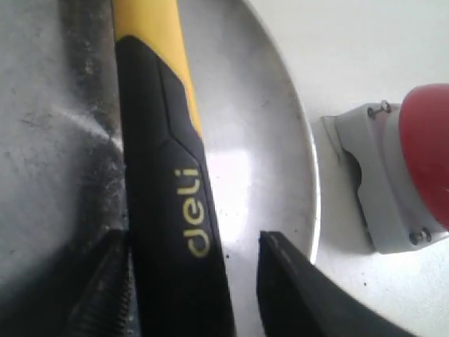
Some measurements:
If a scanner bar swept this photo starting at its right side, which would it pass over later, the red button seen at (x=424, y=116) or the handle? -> the handle
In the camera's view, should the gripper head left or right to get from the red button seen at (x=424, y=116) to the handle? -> left
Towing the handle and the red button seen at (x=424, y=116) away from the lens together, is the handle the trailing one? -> yes
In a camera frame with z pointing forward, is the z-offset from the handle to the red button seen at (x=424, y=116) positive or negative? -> positive
